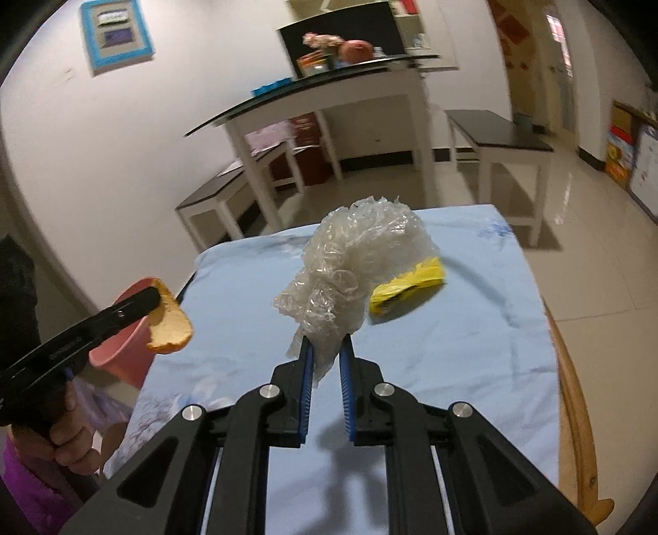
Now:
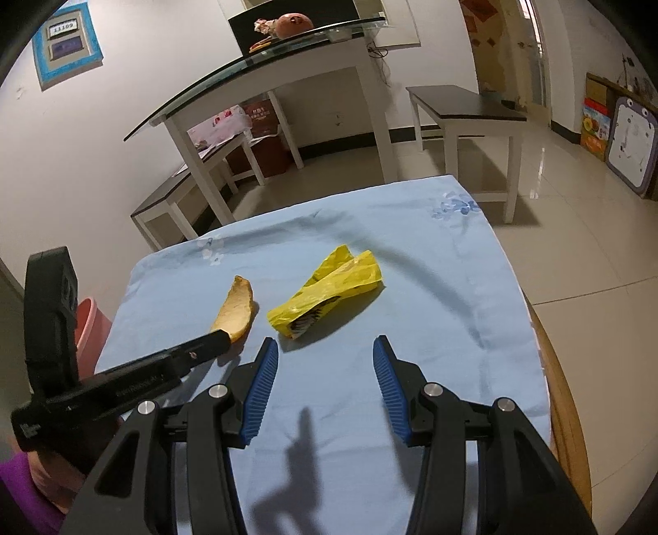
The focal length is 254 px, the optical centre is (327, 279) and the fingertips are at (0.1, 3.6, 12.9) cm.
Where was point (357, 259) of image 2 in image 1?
[424, 262]
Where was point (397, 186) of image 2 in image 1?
[447, 210]
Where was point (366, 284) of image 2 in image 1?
[434, 279]
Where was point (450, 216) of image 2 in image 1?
[491, 236]
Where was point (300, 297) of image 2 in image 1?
[387, 284]
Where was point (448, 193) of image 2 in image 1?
[489, 219]
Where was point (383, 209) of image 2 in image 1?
[438, 227]
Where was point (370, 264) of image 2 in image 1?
[437, 266]
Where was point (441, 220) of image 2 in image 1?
[484, 239]
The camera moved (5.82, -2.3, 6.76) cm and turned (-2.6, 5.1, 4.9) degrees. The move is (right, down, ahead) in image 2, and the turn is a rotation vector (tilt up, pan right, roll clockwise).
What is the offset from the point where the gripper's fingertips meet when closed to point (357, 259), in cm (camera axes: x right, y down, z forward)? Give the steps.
Match in image 1: (424, 262)
Lens distortion: too large to triangulate
Estimated depth ≈ 19.8 cm
Right of the camera = (x - centre x) × depth / focal length = (357 - 327) × 19.8 / 254 = 2.3 cm
Down from the camera = (y - centre y) × depth / focal length = (259 - 279) × 19.8 / 254 = -1.6 cm
Offset = (right, down, depth) - fingertips = (2.3, -1.6, 19.8) - (0.1, 3.6, 12.9) = (2.2, -5.2, 6.9) cm
Between the fingers? no
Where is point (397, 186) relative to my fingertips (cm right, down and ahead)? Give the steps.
Match in image 1: (447, 210)
Lens distortion: too large to triangulate
Estimated depth ≈ 26.6 cm
Right of the camera ≈ 7.9 cm
Down from the camera ≈ -10.5 cm
Offset = (right, down, depth) - fingertips = (7.9, -10.5, 26.6) - (0.1, 3.6, 12.9) = (7.8, -14.1, 13.7) cm
Between the fingers? no
